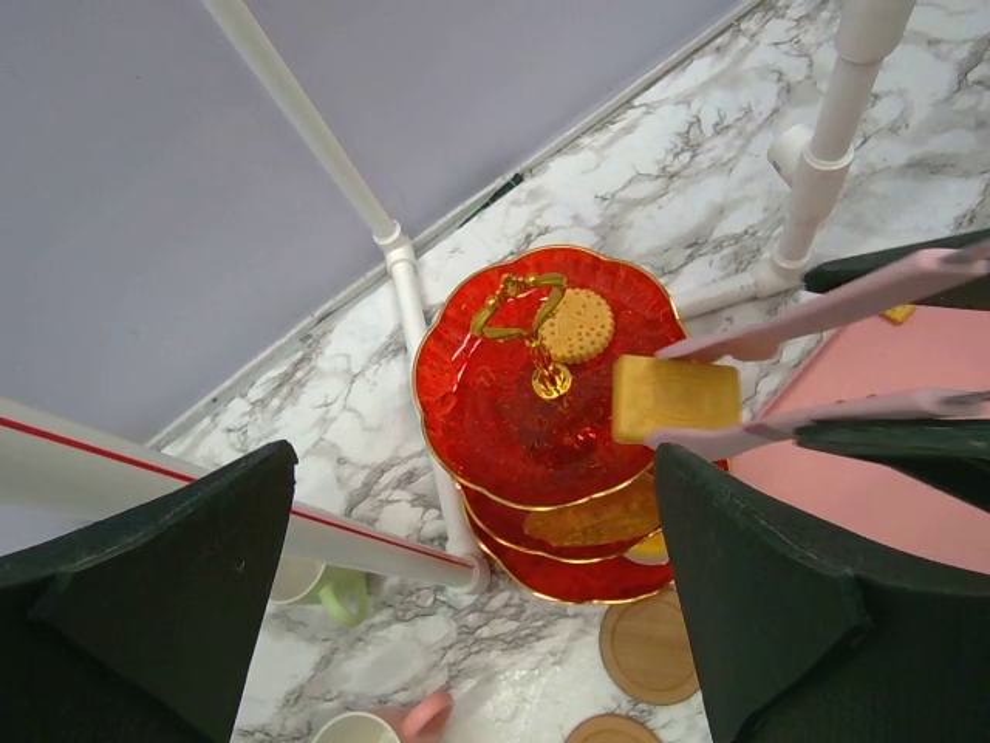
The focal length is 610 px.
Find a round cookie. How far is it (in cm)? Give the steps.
Position in the image: (576, 333)
Opposite edges: (557, 361), (600, 297)
Span in the image = sqrt((600 - 557)^2 + (361 - 297)^2) = 77 px
Actual span ≈ 4.7 cm
Distance from the camera = focal length * actual span / span in the image = 610 * 4.7 / 77 = 37.2 cm
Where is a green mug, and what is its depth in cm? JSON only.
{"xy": [303, 581], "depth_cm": 52.3}
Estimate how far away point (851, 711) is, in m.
0.069
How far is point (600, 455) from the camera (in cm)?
33.2
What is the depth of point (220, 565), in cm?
10.9
